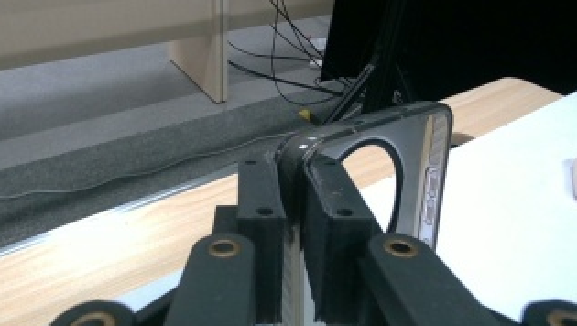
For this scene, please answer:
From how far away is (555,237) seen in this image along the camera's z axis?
13.86 inches

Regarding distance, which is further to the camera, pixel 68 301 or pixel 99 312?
pixel 68 301

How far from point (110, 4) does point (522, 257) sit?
1398 mm

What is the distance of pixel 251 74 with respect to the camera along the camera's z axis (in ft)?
6.762

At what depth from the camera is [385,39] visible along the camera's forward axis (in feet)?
4.762

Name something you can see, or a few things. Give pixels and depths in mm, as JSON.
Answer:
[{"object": "phone", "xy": [418, 158], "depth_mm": 130}]

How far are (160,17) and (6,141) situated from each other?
2.543 ft

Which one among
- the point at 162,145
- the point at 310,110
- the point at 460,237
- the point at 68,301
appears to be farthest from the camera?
the point at 310,110

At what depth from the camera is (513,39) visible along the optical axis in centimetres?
118.0

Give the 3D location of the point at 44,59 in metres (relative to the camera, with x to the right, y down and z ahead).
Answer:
(-0.837, -0.356, 1.289)

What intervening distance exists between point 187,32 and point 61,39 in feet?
1.498

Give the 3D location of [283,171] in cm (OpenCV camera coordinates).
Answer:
(-0.2, 0.2, 9.8)

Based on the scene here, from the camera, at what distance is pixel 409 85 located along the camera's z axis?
1.490m

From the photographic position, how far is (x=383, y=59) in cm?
148.4

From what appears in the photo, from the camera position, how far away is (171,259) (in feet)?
1.048

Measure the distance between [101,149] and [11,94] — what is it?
681mm

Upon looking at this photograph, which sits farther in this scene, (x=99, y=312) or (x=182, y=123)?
(x=182, y=123)

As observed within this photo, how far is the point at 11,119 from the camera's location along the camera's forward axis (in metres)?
1.570
